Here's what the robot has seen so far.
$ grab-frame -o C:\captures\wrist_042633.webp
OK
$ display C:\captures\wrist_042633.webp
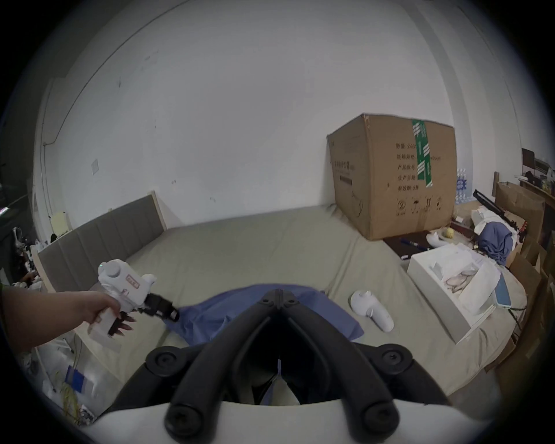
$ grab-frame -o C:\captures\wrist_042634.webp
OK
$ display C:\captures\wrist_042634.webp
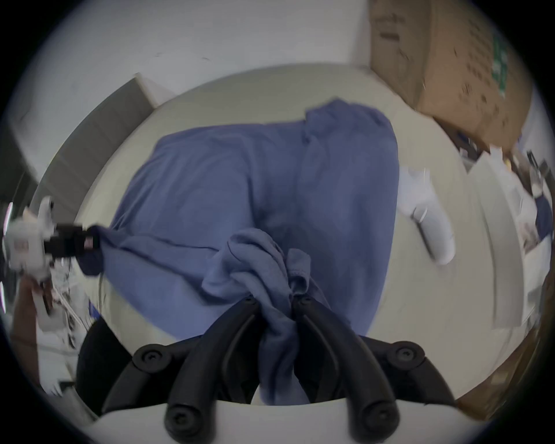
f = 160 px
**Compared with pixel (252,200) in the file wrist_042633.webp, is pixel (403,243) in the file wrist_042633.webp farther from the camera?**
No

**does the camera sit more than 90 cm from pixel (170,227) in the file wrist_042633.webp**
Yes

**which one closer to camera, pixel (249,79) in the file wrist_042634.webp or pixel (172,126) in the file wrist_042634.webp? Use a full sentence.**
Of pixel (249,79) in the file wrist_042634.webp and pixel (172,126) in the file wrist_042634.webp, the one in front from the camera's view is pixel (172,126) in the file wrist_042634.webp.

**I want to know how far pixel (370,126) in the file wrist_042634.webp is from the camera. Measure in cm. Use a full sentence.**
The scene depth at pixel (370,126) in the file wrist_042634.webp is 19.5 cm.

